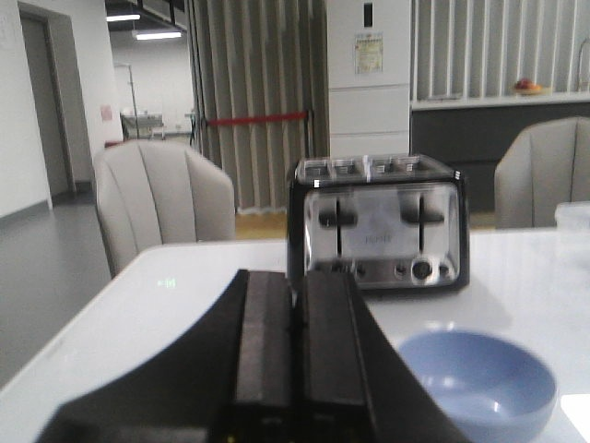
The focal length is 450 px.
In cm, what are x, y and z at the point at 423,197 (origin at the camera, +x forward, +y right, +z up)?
(62.4, 17.6, 0.4)

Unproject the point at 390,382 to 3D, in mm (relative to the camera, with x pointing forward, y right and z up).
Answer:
(76, 16, -30)

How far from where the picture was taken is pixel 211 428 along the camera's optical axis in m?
0.06

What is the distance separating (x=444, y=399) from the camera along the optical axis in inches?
17.21

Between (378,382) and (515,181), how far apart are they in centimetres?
173.5

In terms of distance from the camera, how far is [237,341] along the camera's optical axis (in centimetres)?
8.4

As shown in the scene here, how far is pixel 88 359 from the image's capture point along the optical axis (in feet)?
1.76

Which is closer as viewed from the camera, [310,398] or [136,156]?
[310,398]

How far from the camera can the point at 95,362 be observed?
20.98 inches

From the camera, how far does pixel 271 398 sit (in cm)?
7.3

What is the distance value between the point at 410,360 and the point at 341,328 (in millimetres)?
388

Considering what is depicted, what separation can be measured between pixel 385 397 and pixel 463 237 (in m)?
0.60

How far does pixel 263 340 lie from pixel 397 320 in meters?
0.55

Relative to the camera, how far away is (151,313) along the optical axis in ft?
2.14

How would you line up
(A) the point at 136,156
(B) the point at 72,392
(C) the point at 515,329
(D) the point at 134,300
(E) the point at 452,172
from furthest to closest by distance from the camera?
1. (A) the point at 136,156
2. (D) the point at 134,300
3. (E) the point at 452,172
4. (C) the point at 515,329
5. (B) the point at 72,392

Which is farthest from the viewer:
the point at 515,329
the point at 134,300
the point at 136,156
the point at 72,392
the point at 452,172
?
the point at 136,156

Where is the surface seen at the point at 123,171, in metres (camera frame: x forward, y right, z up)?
(1.530, -0.582, 0.100)

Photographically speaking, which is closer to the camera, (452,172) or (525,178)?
(452,172)

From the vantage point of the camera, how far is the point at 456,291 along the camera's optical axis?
64.3cm

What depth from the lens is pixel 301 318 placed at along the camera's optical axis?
0.315 feet

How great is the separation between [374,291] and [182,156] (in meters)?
1.21

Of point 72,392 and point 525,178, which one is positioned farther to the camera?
point 525,178

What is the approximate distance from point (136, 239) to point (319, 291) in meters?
1.54
